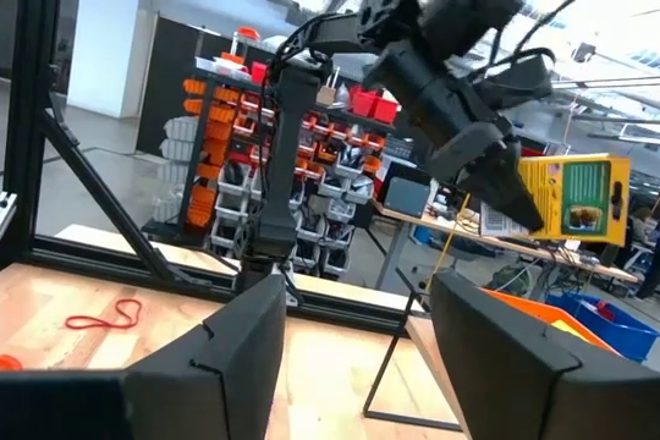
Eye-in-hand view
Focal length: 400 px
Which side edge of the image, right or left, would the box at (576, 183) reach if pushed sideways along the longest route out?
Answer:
left
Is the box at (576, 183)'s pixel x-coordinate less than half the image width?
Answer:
no
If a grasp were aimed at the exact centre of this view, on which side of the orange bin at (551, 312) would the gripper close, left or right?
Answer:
left
